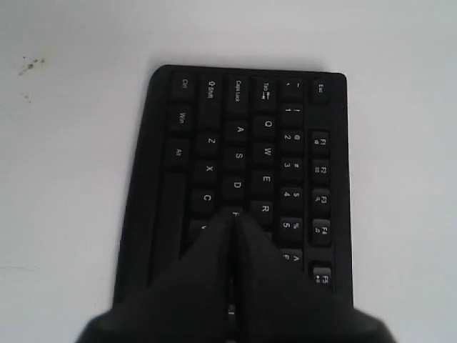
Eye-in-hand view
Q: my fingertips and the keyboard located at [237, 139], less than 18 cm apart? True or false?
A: True.
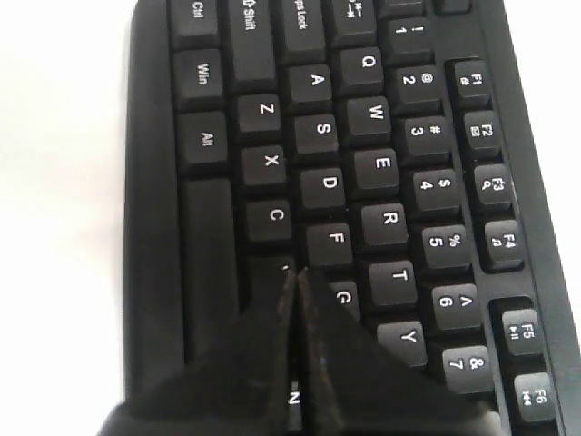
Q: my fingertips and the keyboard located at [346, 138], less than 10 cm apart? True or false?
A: True.
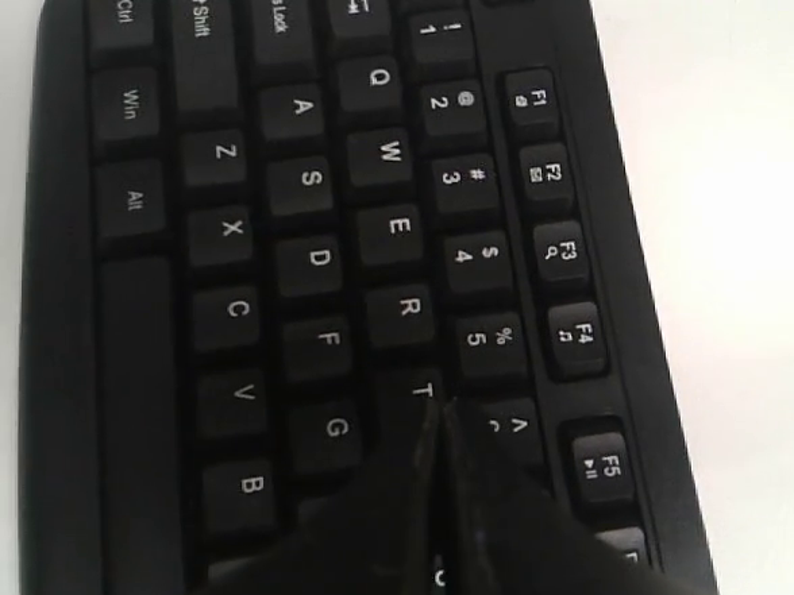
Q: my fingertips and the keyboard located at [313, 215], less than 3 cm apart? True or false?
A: False.
